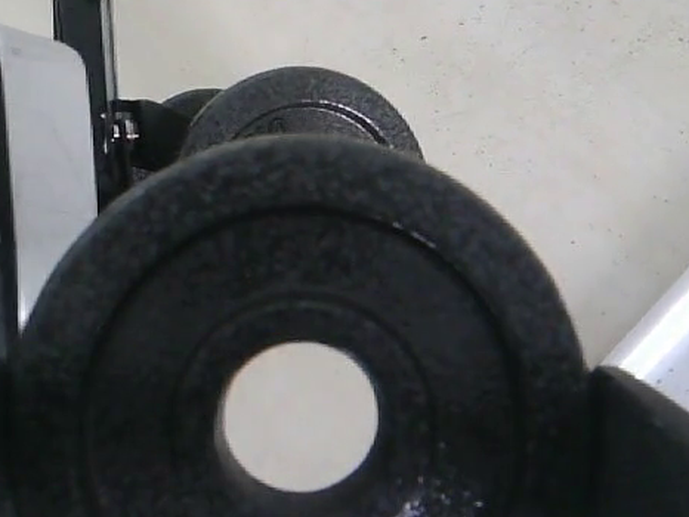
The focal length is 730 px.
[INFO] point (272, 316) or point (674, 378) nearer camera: point (272, 316)
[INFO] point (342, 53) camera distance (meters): 0.43
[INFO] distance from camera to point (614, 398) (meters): 0.11
